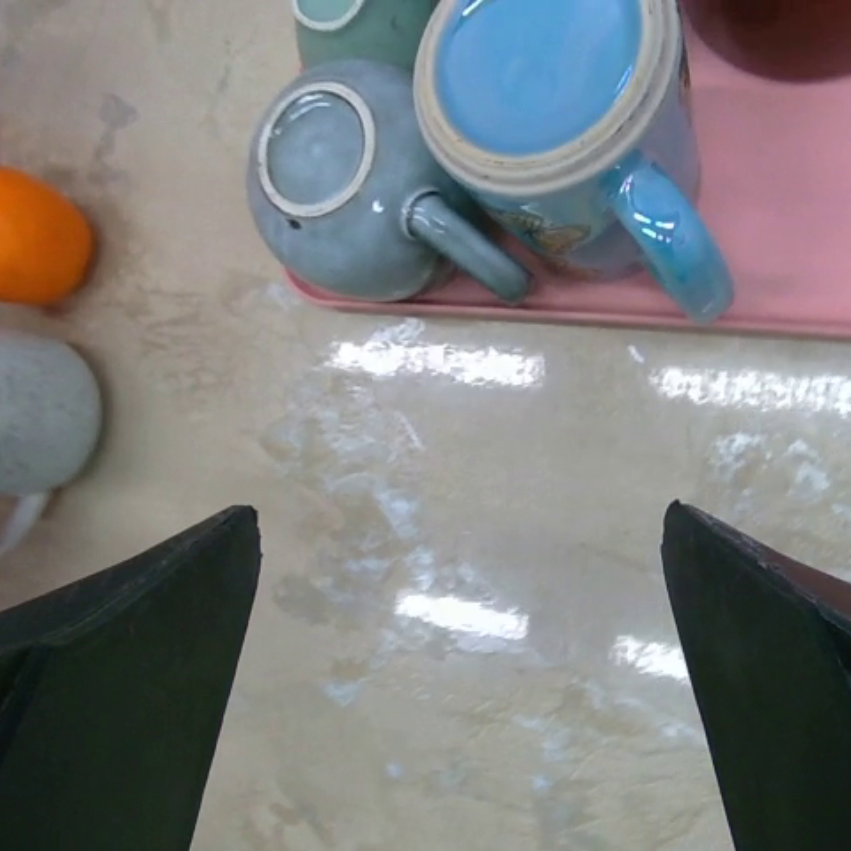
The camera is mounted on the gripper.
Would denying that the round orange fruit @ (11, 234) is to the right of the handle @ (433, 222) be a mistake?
no
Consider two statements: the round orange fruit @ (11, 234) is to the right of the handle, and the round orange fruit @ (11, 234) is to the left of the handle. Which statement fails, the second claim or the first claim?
the first claim
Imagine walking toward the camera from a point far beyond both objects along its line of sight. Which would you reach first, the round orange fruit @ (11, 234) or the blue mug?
the round orange fruit
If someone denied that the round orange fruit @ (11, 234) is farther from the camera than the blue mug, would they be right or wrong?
wrong
